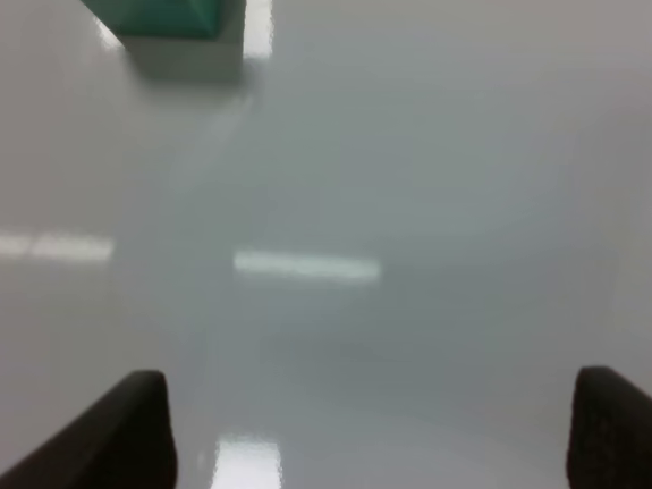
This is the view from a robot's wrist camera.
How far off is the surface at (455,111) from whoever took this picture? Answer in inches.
11.8 in
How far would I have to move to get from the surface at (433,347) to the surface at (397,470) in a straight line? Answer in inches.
2.3 in
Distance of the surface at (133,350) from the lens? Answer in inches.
11.9 in
